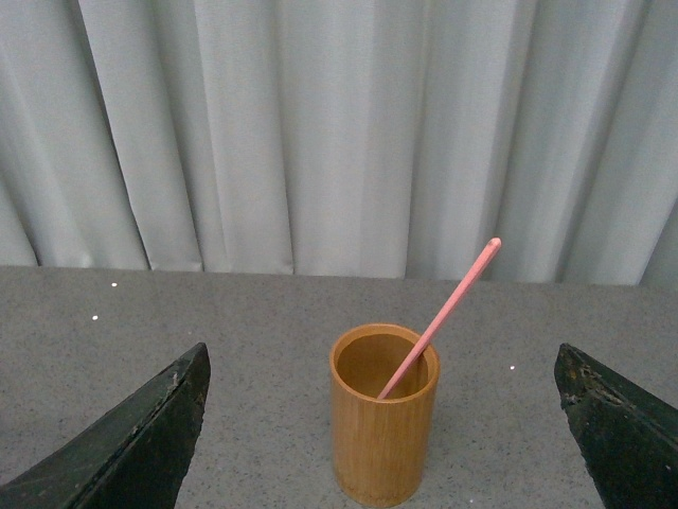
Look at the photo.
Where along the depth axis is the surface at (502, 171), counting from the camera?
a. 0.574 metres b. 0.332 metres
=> a
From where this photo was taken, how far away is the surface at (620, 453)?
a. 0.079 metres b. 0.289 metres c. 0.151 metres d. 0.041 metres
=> a
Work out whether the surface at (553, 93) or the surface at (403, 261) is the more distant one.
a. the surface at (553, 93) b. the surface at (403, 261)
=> b
